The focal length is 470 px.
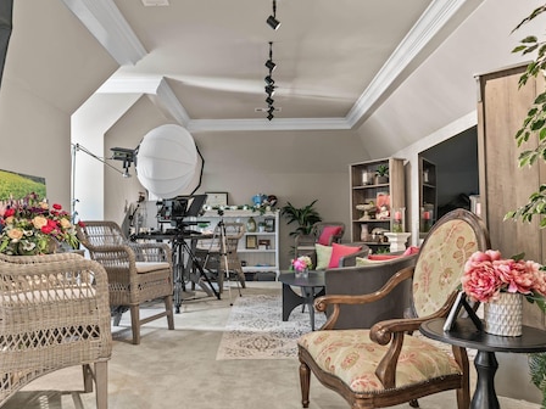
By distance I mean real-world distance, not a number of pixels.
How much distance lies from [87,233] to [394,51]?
11.1 feet

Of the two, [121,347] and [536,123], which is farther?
[121,347]

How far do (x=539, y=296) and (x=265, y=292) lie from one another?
4.83m

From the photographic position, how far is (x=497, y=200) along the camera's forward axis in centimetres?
255

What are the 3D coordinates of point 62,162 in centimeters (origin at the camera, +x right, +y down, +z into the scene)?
(-179, -36, 396)

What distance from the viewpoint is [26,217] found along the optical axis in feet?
8.58

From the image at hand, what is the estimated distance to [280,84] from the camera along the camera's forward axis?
5.70 meters

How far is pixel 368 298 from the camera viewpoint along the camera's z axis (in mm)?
2168

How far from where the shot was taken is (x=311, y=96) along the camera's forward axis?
625 centimetres

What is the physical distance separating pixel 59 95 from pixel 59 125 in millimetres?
263

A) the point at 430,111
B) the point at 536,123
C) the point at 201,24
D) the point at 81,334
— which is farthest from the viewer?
the point at 430,111

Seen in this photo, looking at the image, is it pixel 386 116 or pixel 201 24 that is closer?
pixel 201 24

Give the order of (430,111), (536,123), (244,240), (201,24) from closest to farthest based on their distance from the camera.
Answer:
(536,123), (201,24), (430,111), (244,240)

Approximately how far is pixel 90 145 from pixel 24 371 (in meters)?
4.41

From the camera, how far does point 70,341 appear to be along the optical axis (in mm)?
2040

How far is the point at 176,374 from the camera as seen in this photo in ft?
9.27

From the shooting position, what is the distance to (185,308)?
16.4 feet

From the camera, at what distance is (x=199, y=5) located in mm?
3568

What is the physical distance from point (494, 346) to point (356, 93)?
5.08m

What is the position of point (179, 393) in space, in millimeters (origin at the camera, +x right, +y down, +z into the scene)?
(-500, 1015, 2498)

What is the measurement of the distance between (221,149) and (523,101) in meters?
6.00

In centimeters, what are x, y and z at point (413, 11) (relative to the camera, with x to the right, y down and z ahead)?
(110, -151, 378)
